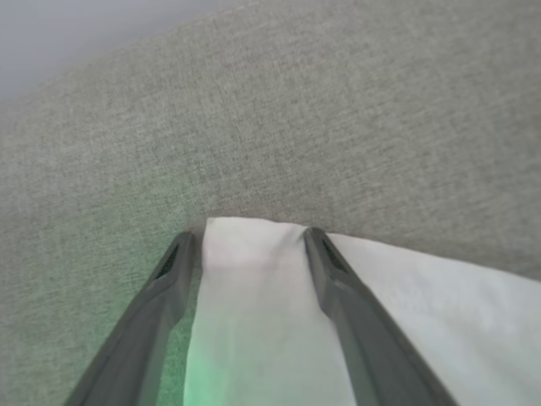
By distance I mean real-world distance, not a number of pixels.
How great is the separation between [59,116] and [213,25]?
80 mm

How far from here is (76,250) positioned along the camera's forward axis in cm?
11.1

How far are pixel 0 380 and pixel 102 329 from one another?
0.055 meters

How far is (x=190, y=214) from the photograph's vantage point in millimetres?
109

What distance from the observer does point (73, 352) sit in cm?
10.3

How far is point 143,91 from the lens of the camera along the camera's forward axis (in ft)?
0.373

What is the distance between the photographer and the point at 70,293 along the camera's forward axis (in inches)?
4.24

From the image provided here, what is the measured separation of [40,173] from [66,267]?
1.72 inches

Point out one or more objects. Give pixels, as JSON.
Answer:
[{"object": "garment", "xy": [255, 304]}]

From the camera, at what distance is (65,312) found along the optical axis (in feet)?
0.350

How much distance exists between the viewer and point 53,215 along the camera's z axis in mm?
113

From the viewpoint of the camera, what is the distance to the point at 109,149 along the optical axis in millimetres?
113

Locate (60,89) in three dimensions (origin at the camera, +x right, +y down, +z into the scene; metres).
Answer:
(-0.097, -0.052, 0.118)

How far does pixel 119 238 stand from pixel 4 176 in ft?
0.219

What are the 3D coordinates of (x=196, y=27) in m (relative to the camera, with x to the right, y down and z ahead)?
(-0.032, -0.076, 0.114)
